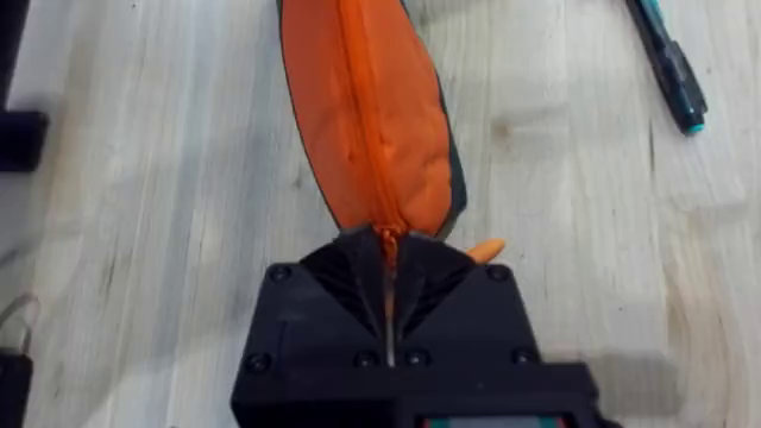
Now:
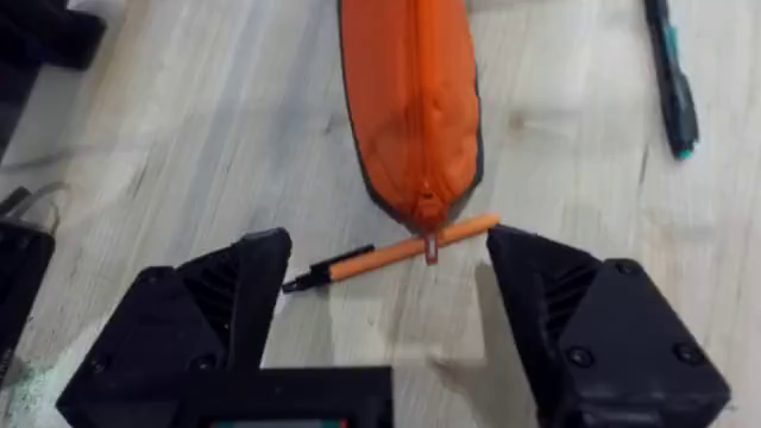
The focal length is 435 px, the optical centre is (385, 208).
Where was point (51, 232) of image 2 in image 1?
[25, 351]
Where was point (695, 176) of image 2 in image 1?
[712, 150]
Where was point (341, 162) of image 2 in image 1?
[320, 213]
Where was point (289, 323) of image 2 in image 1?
hidden
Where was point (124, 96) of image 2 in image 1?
[79, 189]
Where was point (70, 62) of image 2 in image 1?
[19, 165]
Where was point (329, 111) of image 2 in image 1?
[296, 161]
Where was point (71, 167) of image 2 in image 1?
[37, 278]
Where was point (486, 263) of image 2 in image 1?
hidden
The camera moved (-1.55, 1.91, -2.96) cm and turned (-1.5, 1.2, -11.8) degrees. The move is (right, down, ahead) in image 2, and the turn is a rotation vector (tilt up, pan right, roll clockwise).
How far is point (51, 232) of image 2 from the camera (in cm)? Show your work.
Match in image 1: (25, 351)
Lens distortion: small
Corrected for the turn = (25, 351) rotated by (1.5, -1.2, 11.8) degrees = (-9, 263)
Shift in x = -9 − 51 = -60 px
Pixels from centre = -9 − 385 = -394 px
Depth = (focal length × move right − pixels from centre × move ahead) / shift = (435 × (-1.55) − (-394) × (-2.96)) / (-60) = (-674.25 − 1166.24) / (-60) = -1840.49 / (-60) = 30.7 cm
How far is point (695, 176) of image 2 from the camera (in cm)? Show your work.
Match in image 1: (712, 150)
Lens distortion: small
Corrected for the turn = (712, 150) rotated by (1.5, -1.2, 11.8) degrees = (705, 206)
Shift in y = 206 − 176 = 30 px
Pixels from centre = 206 − 208 = -2 px
Depth = (focal length × move down − pixels from centre × move ahead) / shift = (435 × 1.91 − (-2) × (-2.96)) / 30 = (830.85 − 5.92) / 30 = 824.93 / 30 = 27.5 cm
